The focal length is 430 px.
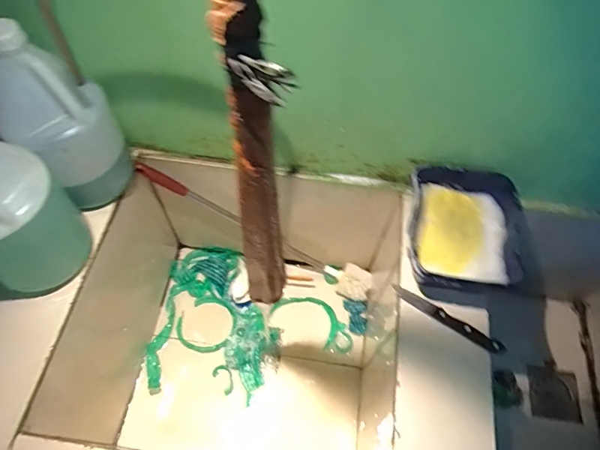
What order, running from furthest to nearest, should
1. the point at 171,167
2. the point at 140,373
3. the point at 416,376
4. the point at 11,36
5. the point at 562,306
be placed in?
the point at 562,306, the point at 140,373, the point at 171,167, the point at 416,376, the point at 11,36

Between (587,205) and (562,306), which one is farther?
(562,306)

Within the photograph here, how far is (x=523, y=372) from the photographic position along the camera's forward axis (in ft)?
3.19

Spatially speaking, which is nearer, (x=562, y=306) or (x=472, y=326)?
(x=472, y=326)

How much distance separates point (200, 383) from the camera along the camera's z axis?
0.95 m

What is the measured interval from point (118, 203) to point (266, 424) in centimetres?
56.4

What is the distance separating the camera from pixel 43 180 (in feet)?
1.90

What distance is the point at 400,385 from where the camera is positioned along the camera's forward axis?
60.5 cm

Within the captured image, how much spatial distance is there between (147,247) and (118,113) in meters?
0.39

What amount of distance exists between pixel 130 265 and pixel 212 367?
30.6 cm

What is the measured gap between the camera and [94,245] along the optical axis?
703mm

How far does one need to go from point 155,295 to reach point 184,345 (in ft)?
0.50

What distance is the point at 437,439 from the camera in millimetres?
579

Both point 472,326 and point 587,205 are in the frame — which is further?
point 587,205

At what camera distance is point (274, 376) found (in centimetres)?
97.0

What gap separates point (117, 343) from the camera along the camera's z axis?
95.0 cm

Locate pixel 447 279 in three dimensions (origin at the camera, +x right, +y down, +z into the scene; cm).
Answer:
(21.0, 7.7, 61.0)

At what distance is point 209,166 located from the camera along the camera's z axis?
83.1 centimetres

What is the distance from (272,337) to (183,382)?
22.0 cm

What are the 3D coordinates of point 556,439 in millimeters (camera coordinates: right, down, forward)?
(552, 460, 920)

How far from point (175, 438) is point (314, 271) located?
484 millimetres

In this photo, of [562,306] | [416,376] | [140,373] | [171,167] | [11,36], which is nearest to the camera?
[11,36]

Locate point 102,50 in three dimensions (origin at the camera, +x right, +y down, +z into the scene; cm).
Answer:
(-35.7, -31.5, 77.4)
